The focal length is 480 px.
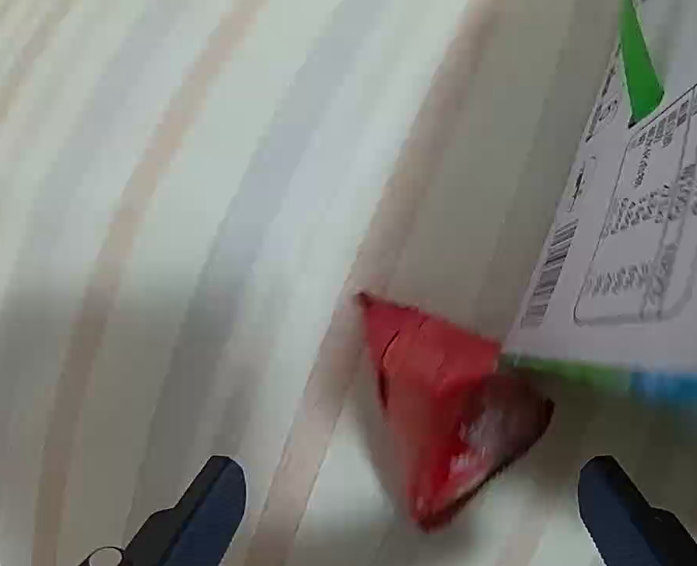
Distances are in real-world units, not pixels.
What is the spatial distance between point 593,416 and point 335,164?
107 millimetres

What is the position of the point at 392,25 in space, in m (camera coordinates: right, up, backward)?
(0.012, 0.085, -0.140)

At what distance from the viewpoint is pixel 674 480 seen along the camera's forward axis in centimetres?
12.3

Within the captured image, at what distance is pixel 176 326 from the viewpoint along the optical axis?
0.419ft

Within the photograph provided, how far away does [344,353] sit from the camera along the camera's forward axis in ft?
0.418

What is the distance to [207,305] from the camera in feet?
0.421

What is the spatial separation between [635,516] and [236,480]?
88 mm

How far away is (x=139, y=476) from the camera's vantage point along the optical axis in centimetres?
12.2

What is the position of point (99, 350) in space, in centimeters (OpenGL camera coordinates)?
(-7.4, -1.8, -12.6)

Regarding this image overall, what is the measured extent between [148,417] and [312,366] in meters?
0.051

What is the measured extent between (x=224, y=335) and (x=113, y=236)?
1.82 inches

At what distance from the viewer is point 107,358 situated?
126 millimetres

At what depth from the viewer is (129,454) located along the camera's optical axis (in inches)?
4.83

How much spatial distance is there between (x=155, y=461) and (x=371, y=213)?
0.094m

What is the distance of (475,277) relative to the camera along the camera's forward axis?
0.130 metres

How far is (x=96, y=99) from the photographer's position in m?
0.136

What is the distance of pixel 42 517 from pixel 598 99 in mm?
230

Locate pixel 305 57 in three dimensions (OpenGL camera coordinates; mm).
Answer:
(-15, 71, -138)
